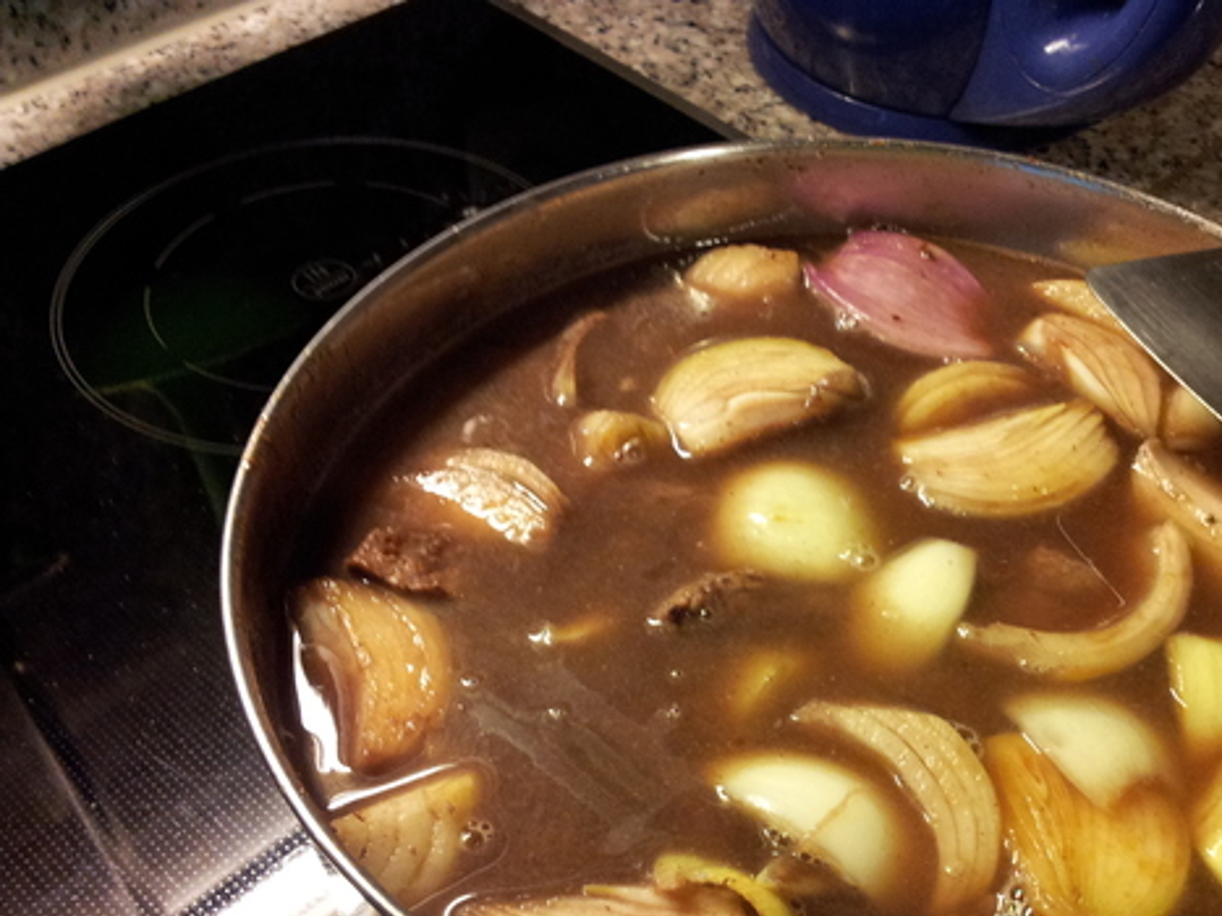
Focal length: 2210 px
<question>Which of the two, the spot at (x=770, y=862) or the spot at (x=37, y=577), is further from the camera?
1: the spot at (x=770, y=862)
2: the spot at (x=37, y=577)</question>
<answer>2</answer>
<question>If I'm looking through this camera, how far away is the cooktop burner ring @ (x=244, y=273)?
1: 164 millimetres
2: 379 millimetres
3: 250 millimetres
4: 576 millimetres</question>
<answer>4</answer>
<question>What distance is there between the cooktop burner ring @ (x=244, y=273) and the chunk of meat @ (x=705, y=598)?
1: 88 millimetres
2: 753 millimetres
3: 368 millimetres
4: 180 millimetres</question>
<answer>4</answer>
